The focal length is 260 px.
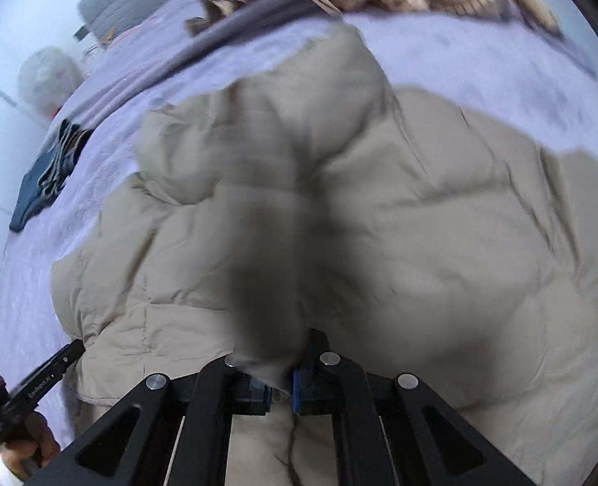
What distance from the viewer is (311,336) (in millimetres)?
96

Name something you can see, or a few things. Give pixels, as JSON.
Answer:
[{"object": "white bag", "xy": [48, 74]}, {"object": "jacket", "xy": [410, 211]}]

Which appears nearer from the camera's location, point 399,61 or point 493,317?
point 493,317

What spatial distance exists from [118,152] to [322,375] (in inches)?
16.43

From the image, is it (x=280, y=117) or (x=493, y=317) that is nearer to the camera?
(x=493, y=317)

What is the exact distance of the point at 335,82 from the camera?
15.7cm

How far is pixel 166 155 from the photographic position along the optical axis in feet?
0.56

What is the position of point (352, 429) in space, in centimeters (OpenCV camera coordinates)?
(1.5, 4.7, 5.2)

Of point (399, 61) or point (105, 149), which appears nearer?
point (399, 61)

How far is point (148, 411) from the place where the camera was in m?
0.05

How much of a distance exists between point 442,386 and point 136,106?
576 millimetres

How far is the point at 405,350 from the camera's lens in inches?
4.99

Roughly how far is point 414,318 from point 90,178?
482mm

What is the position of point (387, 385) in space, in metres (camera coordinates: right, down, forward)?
(0.031, 0.047, 0.073)

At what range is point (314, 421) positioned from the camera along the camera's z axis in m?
0.12

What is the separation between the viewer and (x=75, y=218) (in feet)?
0.92

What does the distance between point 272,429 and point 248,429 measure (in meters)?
0.01

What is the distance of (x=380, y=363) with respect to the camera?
5.06 inches
